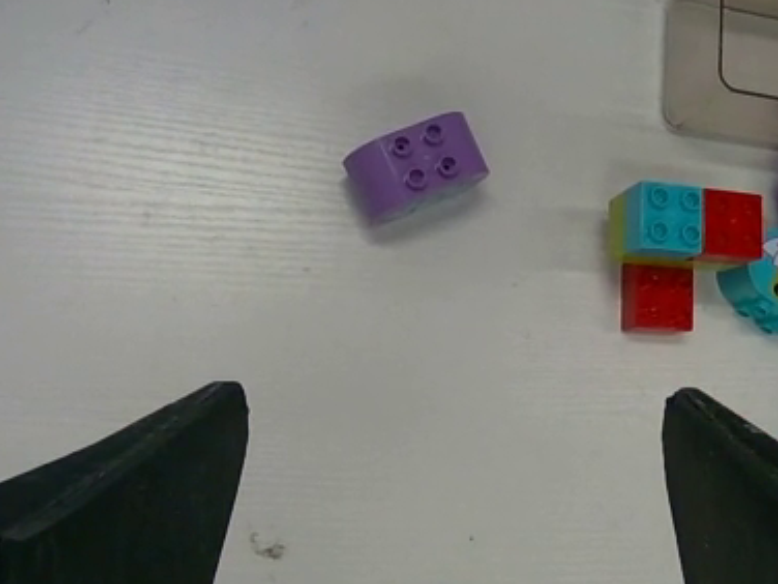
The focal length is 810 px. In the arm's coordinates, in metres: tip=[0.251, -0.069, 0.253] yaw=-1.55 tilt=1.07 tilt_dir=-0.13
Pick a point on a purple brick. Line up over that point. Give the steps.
Purple brick: pixel (419, 168)
Where the gripper would land: (332, 429)
Offset right in the picture ≈ 0.029 m
Offset up in the picture ≈ 0.113 m
Picture right, in the arm's axes = (cos(yaw), sin(yaw)) = (cos(-1.55), sin(-1.55)) = (0.021, -1.000)
Picture up, in the arm's axes = (-sin(yaw), cos(yaw)) = (1.000, 0.021)
Move = offset right × picture right + offset up × picture up = 0.029 × (0.021, -1.000) + 0.113 × (1.000, 0.021) = (0.114, -0.027) m
New position = tip + move = (0.251, -0.069) + (0.114, -0.027) = (0.365, -0.096) m
Distance to move = √(0.114² + (-0.027)²) = 0.117 m
Lined up already (within 0.02 m)? 0.117 ≥ 0.02, so no
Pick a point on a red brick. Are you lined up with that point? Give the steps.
Red brick: pixel (656, 301)
Where the gripper would land: (332, 429)
Offset right in the picture ≈ 0.156 m
Offset up in the picture ≈ 0.065 m
Picture right, in the arm's axes = (cos(yaw), sin(yaw)) = (cos(-1.55), sin(-1.55)) = (0.021, -1.000)
Picture up, in the arm's axes = (-sin(yaw), cos(yaw)) = (1.000, 0.021)
Move = offset right × picture right + offset up × picture up = 0.156 × (0.021, -1.000) + 0.065 × (1.000, 0.021) = (0.068, -0.155) m
New position = tip + move = (0.251, -0.069) + (0.068, -0.155) = (0.319, -0.224) m
Distance to move = √(0.068² + (-0.155)²) = 0.169 m
Lined up (within 0.02 m)? 0.169 ≥ 0.02, so no
